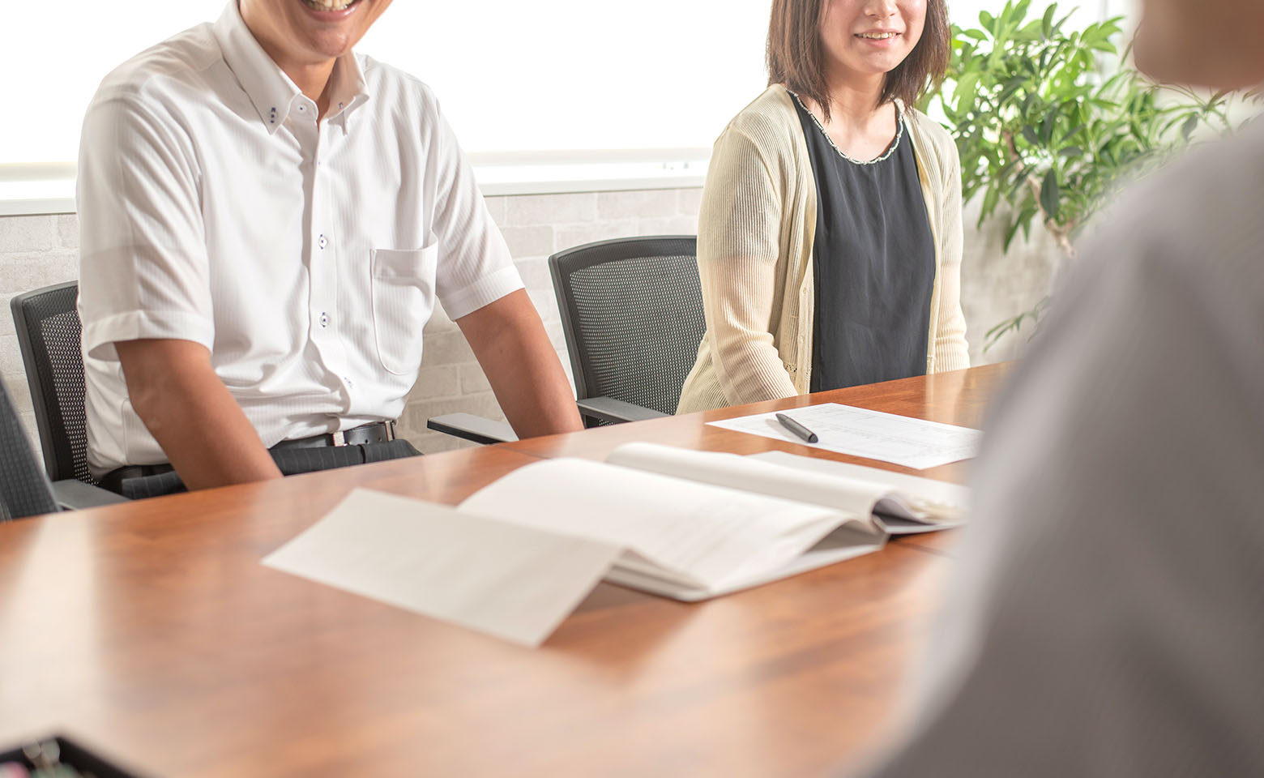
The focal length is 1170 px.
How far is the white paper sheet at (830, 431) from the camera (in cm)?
135.9
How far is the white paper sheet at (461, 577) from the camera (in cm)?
82.7
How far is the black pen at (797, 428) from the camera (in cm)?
133.7
